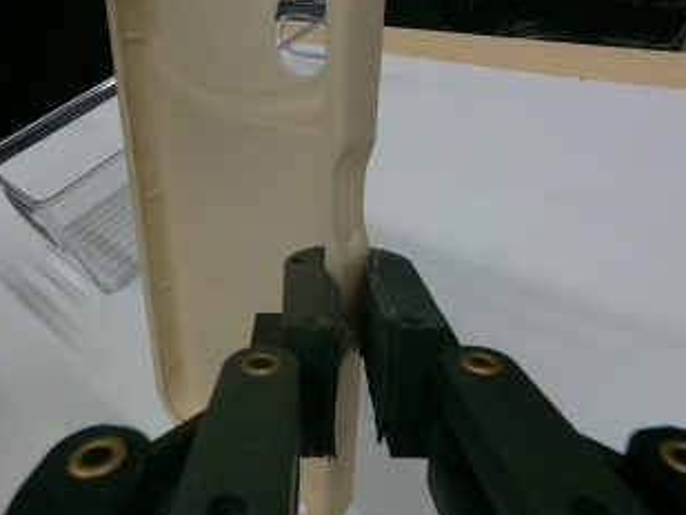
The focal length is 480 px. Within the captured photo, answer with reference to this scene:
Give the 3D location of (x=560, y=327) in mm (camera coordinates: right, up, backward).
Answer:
(96, -31, -222)

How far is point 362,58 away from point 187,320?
0.405 ft

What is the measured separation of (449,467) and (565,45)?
46.2cm

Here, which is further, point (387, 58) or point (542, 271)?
point (387, 58)

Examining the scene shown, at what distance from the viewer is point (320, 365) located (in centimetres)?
7.5

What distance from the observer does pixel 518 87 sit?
36.8cm

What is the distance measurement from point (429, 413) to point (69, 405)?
0.719 ft

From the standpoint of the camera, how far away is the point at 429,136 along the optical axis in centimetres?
34.2

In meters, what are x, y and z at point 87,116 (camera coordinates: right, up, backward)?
(-0.171, 0.095, -0.309)

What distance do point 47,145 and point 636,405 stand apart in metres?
0.342

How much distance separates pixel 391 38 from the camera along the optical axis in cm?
50.2

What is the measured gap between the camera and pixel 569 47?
1.428 ft

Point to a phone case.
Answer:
(349, 316)

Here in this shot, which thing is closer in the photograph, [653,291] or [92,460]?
[92,460]

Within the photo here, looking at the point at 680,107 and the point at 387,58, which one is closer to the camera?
the point at 680,107

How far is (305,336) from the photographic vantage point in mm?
74

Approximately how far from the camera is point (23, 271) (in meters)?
0.309

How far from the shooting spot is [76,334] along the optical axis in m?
0.262
